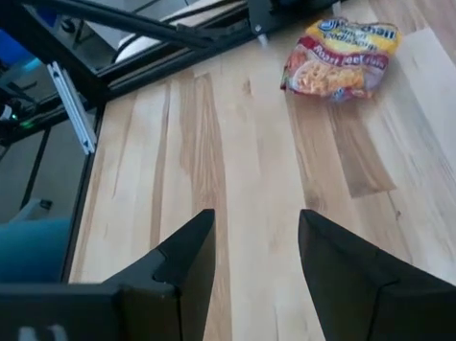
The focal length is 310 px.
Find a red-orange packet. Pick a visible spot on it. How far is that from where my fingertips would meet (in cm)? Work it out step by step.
Where the fingertips would meet: pixel (259, 224), depth ~ 10.9 cm
Red-orange packet: pixel (341, 57), depth ~ 33.4 cm
Forward = object depth - fingertip depth = 33.4 - 10.9 = 22.5 cm
Right of the fingertips ~ 11.0 cm
Down from the fingertips ~ -14.2 cm
Straight-line distance = sqrt(forward**2 + right**2 + down**2) = sqrt(22.5**2 + 11.0**2 + (-14.2)**2) = 28.8 cm
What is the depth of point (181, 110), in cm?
47.3
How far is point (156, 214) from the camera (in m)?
0.394
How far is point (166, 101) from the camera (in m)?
0.501
